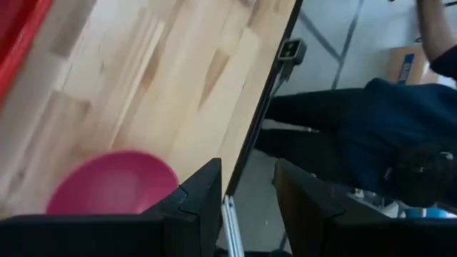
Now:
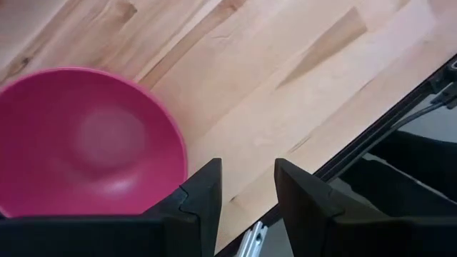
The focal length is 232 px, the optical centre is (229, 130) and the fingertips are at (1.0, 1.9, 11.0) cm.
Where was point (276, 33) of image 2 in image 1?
[183, 78]
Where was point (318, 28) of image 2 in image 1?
[204, 66]
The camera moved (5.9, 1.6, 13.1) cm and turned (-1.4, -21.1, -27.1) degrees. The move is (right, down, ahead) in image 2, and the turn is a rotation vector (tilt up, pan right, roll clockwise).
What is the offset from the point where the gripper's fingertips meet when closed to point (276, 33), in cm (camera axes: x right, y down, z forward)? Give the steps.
In image 1: (183, 78)
Lens distortion: small
Without the rotation = (183, 78) rotated by (1.4, 21.1, 27.1) degrees = (297, 76)
Parallax in y = 76 - 33 = 43 px
Pixels from centre = 76 - 130 = -54 px
Depth = (focal length * move down - pixels from centre * move ahead) / parallax = (232 * 1.6 - (-54) * 13.1) / 43 = (371.2 - (-707.4)) / 43 = 1078.6 / 43 = 25.1 cm
Right of the camera = (x - centre x) * depth / focal length = (276 - 229) * 25.1 / 232 = 5.1 cm
Down from the camera = (y - centre y) * depth / focal length = (33 - 130) * 25.1 / 232 = -10.5 cm
From the fingertips = (right, down, depth) - fingertips = (5.1, -10.5, 25.1) - (1.0, 1.9, 11.0) = (4.1, -12.4, 14.1) cm
Between the fingers? no
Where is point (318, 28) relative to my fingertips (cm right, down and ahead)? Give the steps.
In image 1: (204, 66)
Lens distortion: small
Without the rotation = (204, 66) rotated by (1.4, 21.1, 27.1) degrees = (324, 73)
Parallax in y = 73 - 28 = 45 px
Pixels from centre = 73 - 130 = -57 px
Depth = (focal length * move down - pixels from centre * move ahead) / parallax = (232 * 1.6 - (-57) * 13.1) / 45 = (371.2 - (-746.7)) / 45 = 1117.9 / 45 = 24.8 cm
Right of the camera = (x - centre x) * depth / focal length = (318 - 229) * 24.8 / 232 = 9.5 cm
Down from the camera = (y - centre y) * depth / focal length = (28 - 130) * 24.8 / 232 = -10.9 cm
From the fingertips = (right, down, depth) - fingertips = (9.5, -10.9, 24.8) - (1.0, 1.9, 11.0) = (8.5, -12.8, 13.8) cm
Between the fingers? no
